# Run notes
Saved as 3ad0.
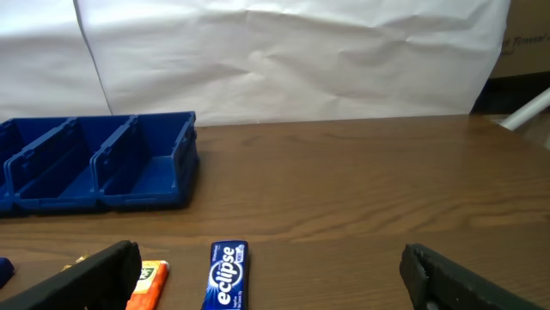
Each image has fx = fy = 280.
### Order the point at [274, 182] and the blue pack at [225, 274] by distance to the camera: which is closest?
blue pack at [225, 274]

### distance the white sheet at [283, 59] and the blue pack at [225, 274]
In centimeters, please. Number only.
43

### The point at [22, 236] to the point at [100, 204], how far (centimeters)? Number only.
10

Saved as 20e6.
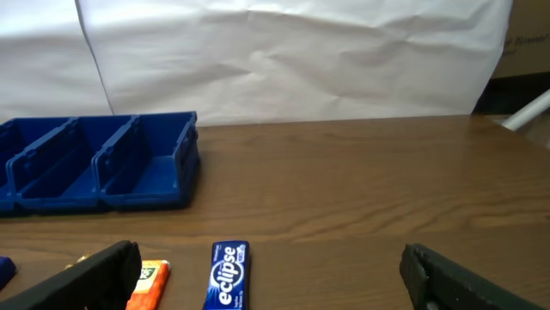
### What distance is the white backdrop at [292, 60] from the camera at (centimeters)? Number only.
56

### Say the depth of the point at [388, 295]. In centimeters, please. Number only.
27

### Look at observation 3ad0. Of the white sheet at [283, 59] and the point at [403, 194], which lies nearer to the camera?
point at [403, 194]

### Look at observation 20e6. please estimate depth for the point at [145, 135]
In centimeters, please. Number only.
48

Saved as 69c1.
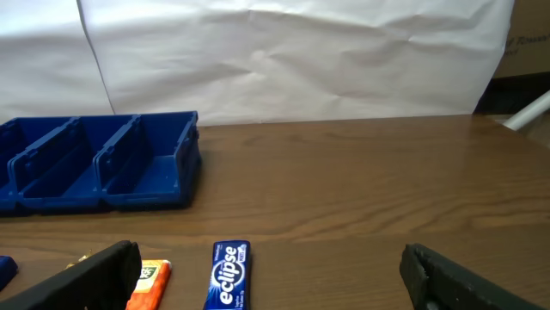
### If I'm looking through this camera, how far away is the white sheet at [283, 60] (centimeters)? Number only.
56

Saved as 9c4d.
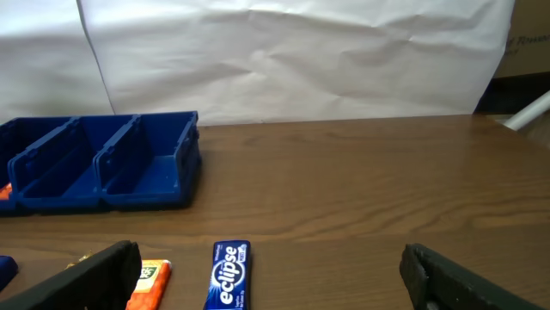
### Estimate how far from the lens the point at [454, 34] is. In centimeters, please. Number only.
55

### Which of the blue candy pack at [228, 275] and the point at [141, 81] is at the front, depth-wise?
blue candy pack at [228, 275]

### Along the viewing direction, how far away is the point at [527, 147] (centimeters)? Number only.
52

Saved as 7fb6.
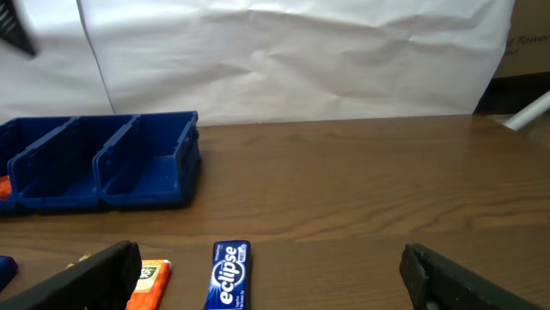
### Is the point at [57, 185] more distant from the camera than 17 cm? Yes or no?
yes

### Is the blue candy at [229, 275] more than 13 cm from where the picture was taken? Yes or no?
yes

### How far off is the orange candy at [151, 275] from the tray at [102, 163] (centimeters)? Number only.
16

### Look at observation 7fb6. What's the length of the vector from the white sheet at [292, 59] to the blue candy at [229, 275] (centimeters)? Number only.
44

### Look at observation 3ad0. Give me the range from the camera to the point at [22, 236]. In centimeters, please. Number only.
34

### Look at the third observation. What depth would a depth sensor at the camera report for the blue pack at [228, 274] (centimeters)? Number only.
26

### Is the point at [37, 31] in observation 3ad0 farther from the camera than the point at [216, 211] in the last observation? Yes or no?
yes

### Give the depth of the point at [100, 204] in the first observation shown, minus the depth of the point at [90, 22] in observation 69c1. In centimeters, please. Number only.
-14

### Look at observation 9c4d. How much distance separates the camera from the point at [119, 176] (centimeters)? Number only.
38

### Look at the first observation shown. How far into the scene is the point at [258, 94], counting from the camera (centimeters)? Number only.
59

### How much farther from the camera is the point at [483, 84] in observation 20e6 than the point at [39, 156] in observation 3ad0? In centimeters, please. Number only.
24

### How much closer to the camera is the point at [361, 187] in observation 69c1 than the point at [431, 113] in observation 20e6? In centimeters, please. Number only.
23

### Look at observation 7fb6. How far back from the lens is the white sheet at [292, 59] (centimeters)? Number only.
56

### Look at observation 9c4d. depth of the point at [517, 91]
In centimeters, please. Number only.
75

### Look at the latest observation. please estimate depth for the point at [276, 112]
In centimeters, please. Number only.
62

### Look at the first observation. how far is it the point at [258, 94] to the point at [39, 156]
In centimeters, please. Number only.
38

